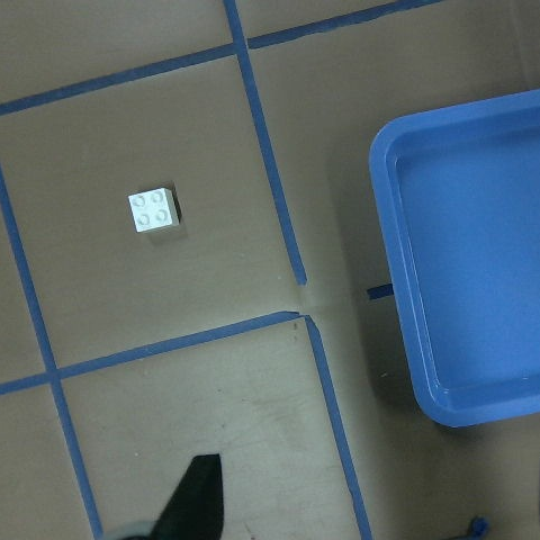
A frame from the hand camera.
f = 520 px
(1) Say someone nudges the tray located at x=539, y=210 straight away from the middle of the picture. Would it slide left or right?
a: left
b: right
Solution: b
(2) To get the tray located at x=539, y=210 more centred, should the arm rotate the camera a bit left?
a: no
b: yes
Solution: a
